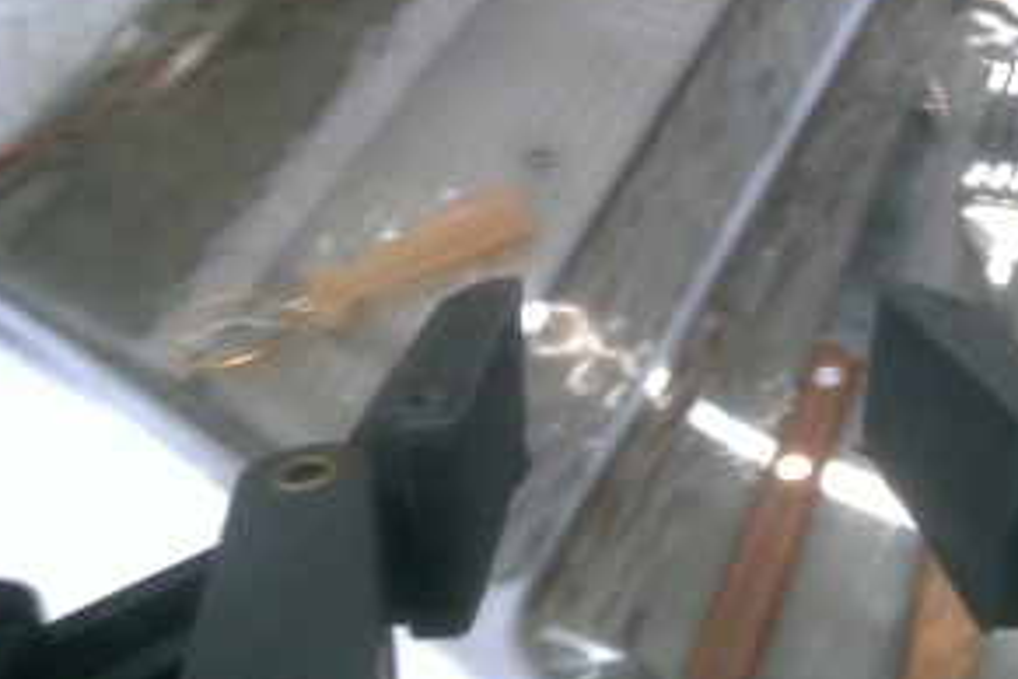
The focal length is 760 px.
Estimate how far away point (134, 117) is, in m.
0.227
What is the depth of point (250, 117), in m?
0.260
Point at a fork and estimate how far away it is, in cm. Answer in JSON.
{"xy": [1009, 180], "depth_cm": 23.8}
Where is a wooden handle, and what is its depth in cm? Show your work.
Location: (484, 222)
Edges: (313, 303), (522, 205)
Size in the image = sqrt((522 - 313)^2 + (303 - 205)^2) = 231 px
Actual size ≈ 8.0 cm
Depth = focal length * actual size / size in the image = 760 * 8.0 / 231 = 26.3 cm
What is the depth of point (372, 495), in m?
0.066
